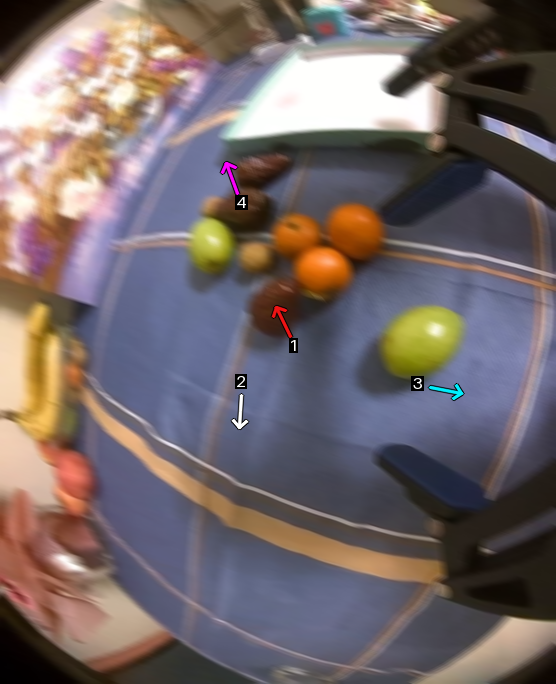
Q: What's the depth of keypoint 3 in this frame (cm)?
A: 14.0 cm
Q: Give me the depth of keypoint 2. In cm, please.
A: 18.8 cm
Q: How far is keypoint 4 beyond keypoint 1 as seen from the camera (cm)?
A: 8.5 cm
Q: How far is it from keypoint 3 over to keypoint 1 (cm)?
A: 12.9 cm
